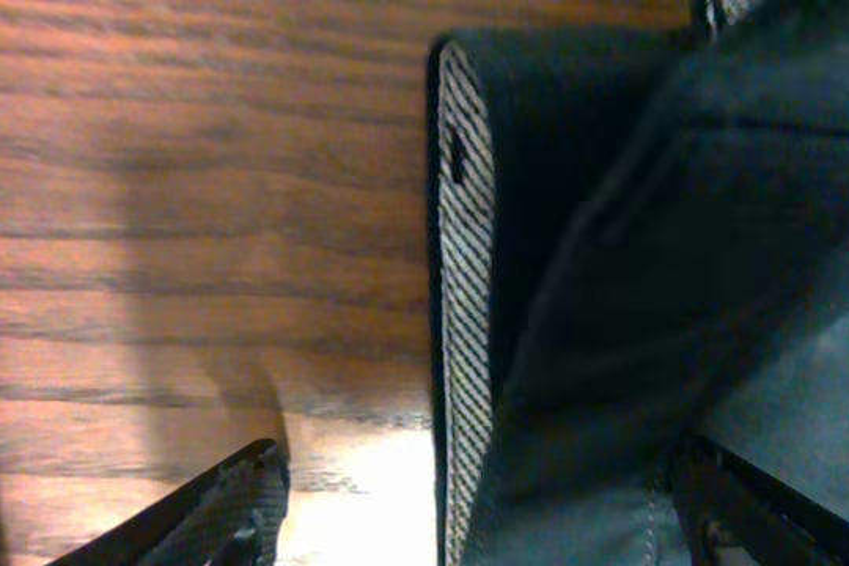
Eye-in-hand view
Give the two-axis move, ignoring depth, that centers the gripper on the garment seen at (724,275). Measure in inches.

The offset is 2 in right and 1 in up.

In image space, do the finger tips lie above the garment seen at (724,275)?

No.

